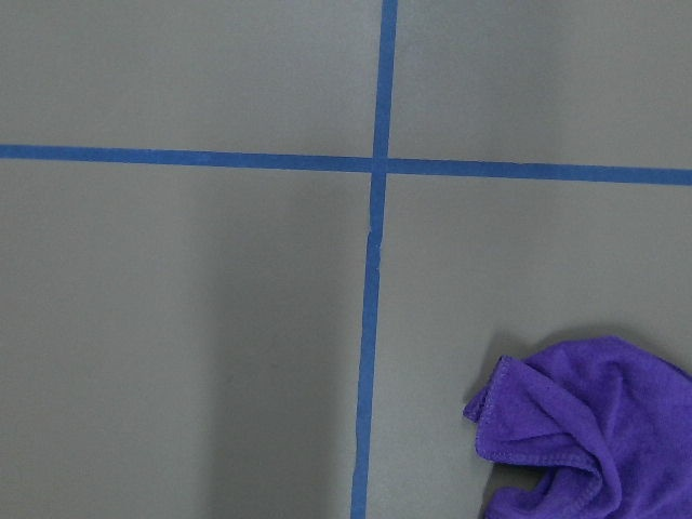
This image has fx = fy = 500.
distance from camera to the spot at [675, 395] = 30 cm
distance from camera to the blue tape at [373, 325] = 33 cm
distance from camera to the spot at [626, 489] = 31 cm
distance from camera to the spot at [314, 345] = 34 cm
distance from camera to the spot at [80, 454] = 35 cm
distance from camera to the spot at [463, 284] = 33 cm
